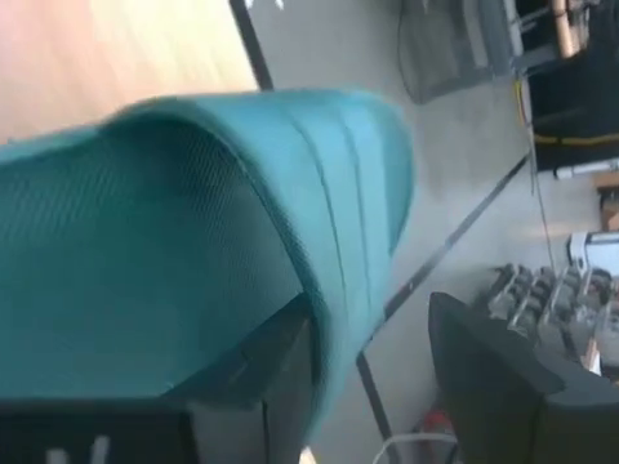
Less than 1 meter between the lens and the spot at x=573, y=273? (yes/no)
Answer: no
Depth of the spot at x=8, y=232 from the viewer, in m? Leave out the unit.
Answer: 0.13
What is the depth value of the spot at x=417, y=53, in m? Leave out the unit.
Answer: 2.39
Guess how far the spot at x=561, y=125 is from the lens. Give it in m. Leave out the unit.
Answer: 3.62
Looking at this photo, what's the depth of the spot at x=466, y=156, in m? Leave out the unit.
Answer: 2.77
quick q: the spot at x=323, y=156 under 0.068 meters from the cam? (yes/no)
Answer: no
